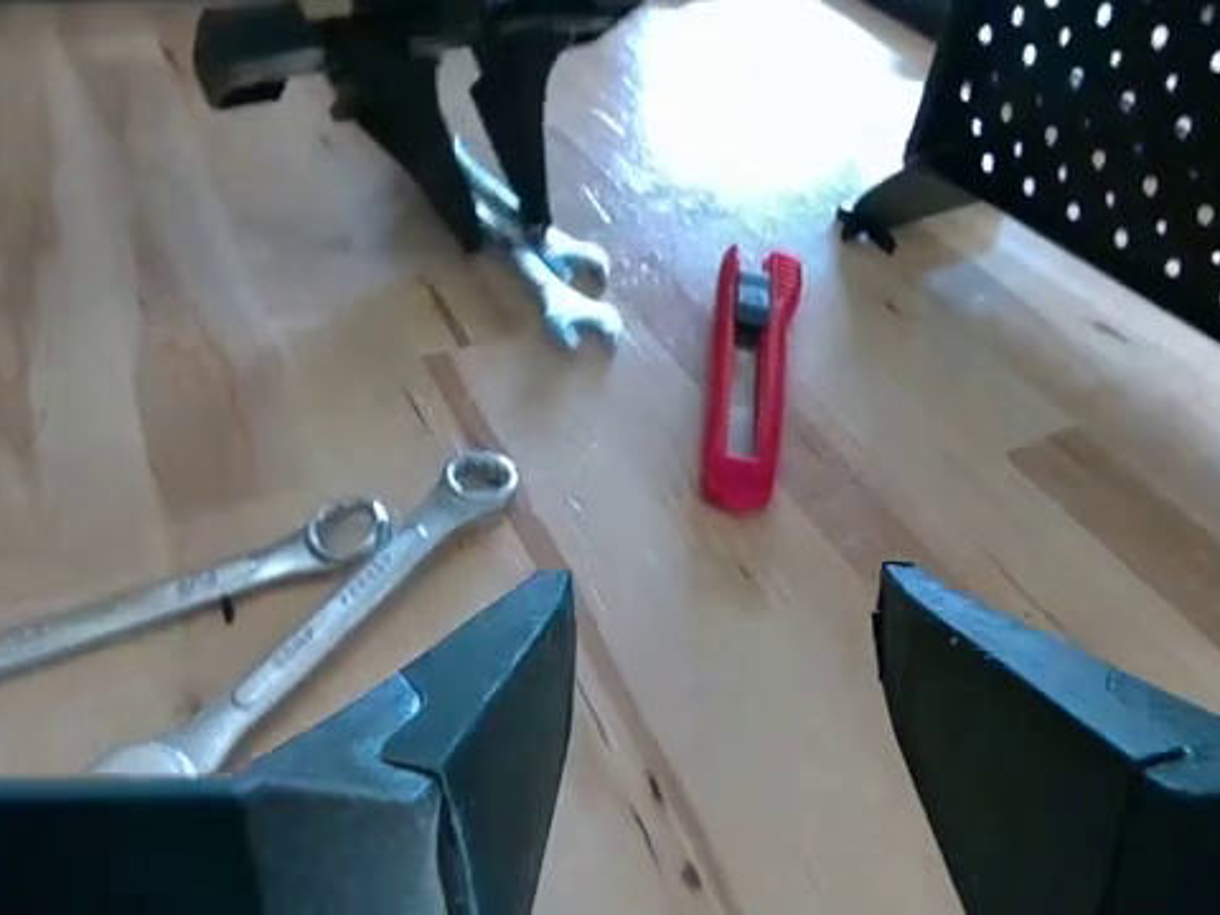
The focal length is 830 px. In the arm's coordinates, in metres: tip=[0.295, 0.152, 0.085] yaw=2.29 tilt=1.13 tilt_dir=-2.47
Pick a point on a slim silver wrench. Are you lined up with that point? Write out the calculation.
Slim silver wrench: pixel (476, 486)
Where the gripper would land if it went straight down: (652, 864)
Error right in the image ≈ -0.055 m
Error up in the image ≈ 0.108 m
Image right, in the arm's axes = (cos(yaw), sin(yaw)) = (cos(2.29), sin(2.29)) = (-0.659, 0.752)
Image up, in the arm's axes = (-sin(yaw), cos(yaw)) = (-0.752, -0.659)
Move = error right × image right + error up × image up = -0.055 × (-0.659, 0.752) + 0.108 × (-0.752, -0.659) = (-0.045, -0.113) m
Target = tip + move = (0.295, 0.152) + (-0.045, -0.113) = (0.250, 0.039) m
Length of the move = √((-0.045)² + (-0.113)²) = 0.122 m
Lined up (within 0.02 m)? 0.122 ≥ 0.02, so no
